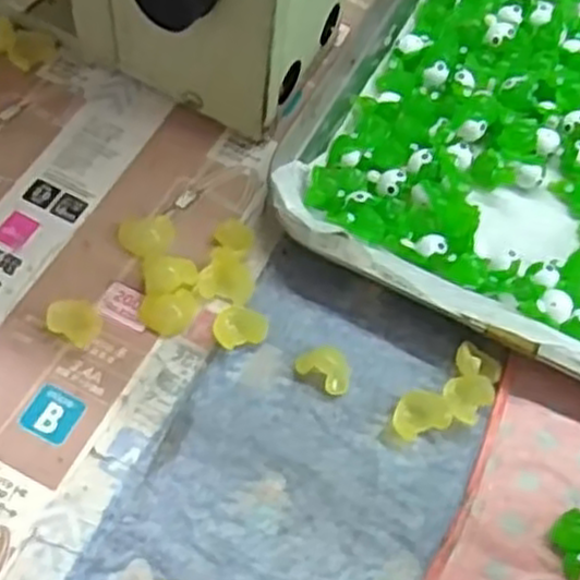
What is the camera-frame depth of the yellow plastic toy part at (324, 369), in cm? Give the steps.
Opposite edges: (296, 357), (348, 389)
True size across the view ≈ 2.5 cm
Apparent size = sqrt((348 - 296)^2 + (389 - 357)^2) = 61 px
Focal length ≈ 820 px
Depth = focal length * true size / apparent size = 820 * 2.5 / 61 = 33.6 cm
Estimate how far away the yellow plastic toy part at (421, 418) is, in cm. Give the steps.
Opposite edges: (390, 424), (448, 402)
True size across the view ≈ 2.5 cm
Apparent size = sqrt((448 - 390)^2 + (424 - 402)^2) = 62 px
Depth = focal length * true size / apparent size = 820 * 2.5 / 62 = 33.1 cm
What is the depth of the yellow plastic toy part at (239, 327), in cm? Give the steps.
Opposite edges: (211, 327), (268, 327)
True size across the view ≈ 2.4 cm
Apparent size = 268 - 211 = 57 px
Depth = focal length * true size / apparent size = 820 * 2.4 / 57 = 34.5 cm
